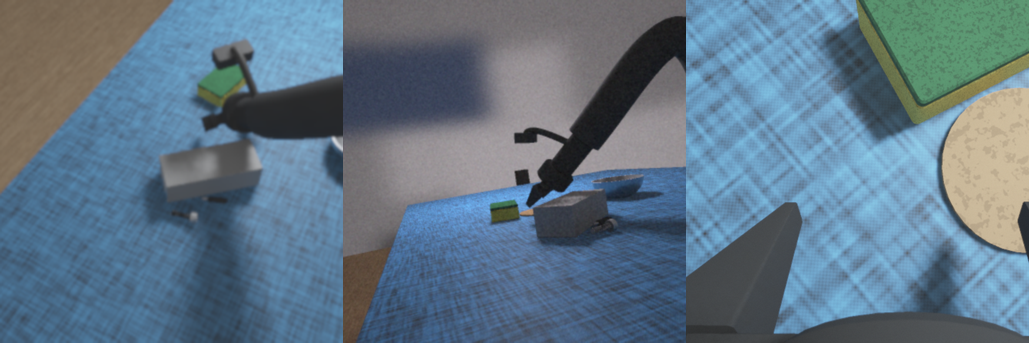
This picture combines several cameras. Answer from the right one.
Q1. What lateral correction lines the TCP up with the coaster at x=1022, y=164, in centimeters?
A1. 5.9 cm to the right, approximately.

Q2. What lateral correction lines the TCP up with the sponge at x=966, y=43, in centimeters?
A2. 2.5 cm to the right, approximately.

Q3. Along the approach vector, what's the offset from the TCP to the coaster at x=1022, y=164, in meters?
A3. Roughly 0.043 m ahead of the tips.

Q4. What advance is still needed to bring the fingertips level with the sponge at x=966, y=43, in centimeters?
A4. 5.8 cm or so.

